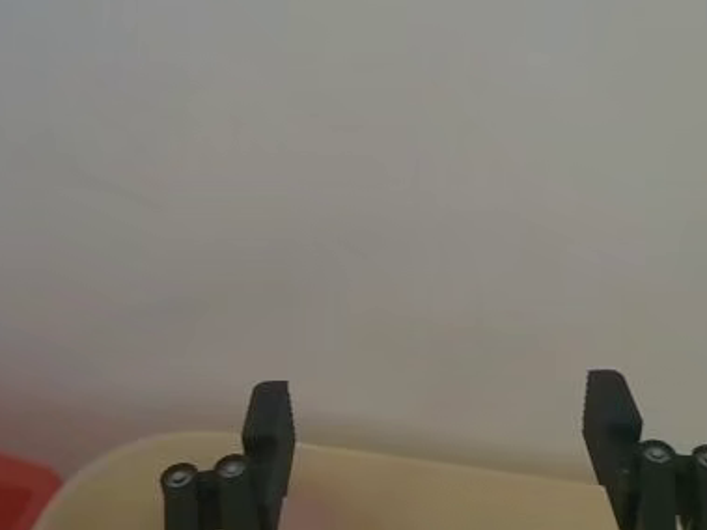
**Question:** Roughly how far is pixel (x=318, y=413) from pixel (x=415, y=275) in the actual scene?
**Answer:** Somewhere around 76 mm.

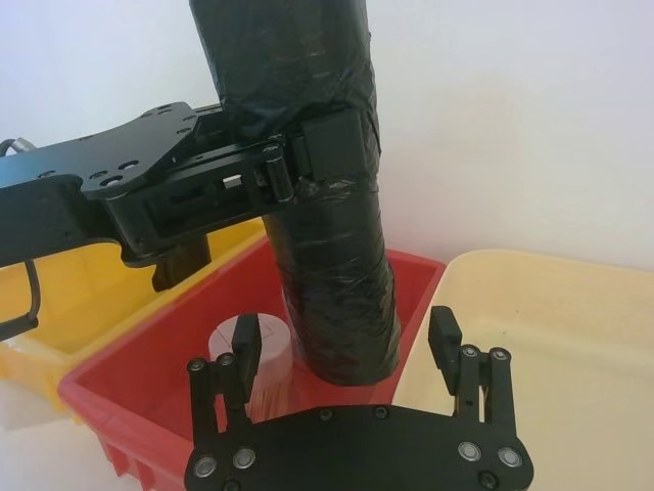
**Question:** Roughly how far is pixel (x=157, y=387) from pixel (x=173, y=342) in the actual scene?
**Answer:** Somewhere around 33 mm.

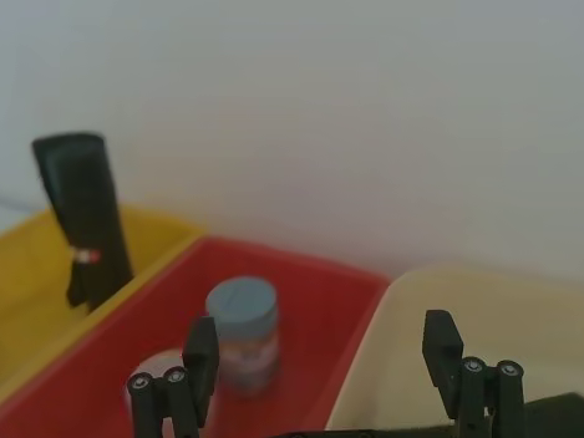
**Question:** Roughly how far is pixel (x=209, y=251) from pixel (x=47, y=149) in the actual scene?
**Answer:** Somewhere around 151 mm.

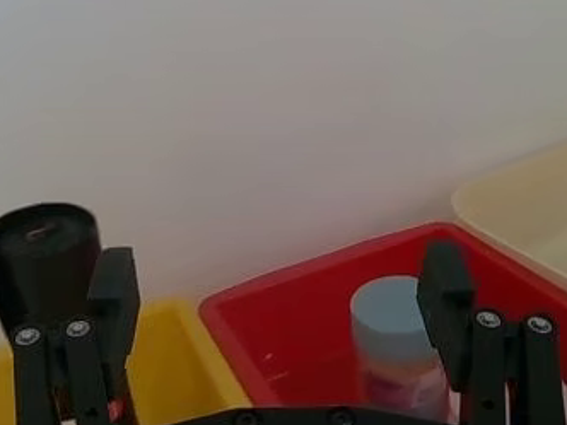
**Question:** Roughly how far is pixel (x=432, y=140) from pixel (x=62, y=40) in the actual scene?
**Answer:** Somewhere around 265 mm.

